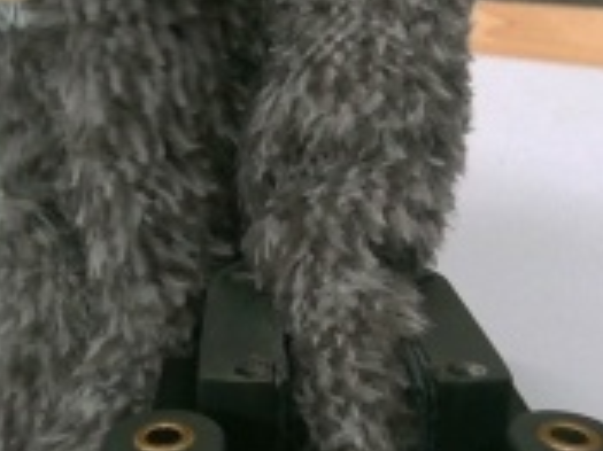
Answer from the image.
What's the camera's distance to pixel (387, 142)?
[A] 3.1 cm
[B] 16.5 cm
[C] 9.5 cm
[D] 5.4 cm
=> [C] 9.5 cm
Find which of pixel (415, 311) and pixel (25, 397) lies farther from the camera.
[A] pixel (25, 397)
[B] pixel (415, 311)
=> [A] pixel (25, 397)
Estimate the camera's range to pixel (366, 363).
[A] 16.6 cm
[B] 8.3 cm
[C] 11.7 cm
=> [B] 8.3 cm
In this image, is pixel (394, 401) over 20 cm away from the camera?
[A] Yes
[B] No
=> [B] No
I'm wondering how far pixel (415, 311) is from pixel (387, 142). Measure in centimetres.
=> 2.2 cm
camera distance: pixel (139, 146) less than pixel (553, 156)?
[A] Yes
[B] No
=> [A] Yes
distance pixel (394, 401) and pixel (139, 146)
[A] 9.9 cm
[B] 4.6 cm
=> [B] 4.6 cm
